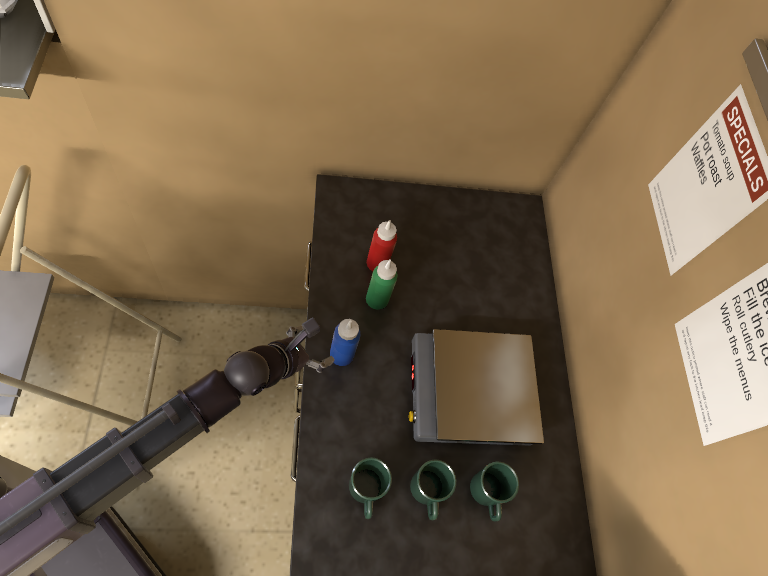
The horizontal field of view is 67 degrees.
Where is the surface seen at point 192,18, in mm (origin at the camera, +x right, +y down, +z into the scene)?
(-373, -525, 1139)

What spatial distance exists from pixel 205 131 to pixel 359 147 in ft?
1.238

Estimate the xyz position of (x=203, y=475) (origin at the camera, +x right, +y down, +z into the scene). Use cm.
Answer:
(-62.3, 64.7, 201.9)

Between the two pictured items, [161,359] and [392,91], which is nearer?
[392,91]

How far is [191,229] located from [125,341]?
2.107 ft

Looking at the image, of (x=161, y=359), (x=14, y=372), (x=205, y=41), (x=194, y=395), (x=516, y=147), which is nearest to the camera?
(x=194, y=395)

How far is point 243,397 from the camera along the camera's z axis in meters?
2.159

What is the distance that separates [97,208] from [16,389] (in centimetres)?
55.0

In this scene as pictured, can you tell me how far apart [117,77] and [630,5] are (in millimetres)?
1063

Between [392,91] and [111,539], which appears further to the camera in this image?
[111,539]

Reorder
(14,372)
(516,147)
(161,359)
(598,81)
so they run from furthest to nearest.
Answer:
1. (161,359)
2. (14,372)
3. (516,147)
4. (598,81)

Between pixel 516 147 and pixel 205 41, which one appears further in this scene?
pixel 516 147

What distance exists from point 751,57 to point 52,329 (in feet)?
7.383

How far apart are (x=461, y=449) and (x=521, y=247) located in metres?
0.566

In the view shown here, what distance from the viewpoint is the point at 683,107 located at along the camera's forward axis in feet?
3.422

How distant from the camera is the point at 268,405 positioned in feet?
7.087

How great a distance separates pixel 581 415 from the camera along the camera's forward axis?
1335mm

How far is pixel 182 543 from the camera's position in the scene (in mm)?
1917

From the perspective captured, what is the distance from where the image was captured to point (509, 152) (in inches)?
58.71

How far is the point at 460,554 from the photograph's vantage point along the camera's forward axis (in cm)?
118.7

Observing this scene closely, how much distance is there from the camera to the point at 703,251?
0.963 metres

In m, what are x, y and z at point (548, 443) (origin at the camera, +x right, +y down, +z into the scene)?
(0.371, 0.351, 1.320)

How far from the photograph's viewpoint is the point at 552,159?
4.972 feet
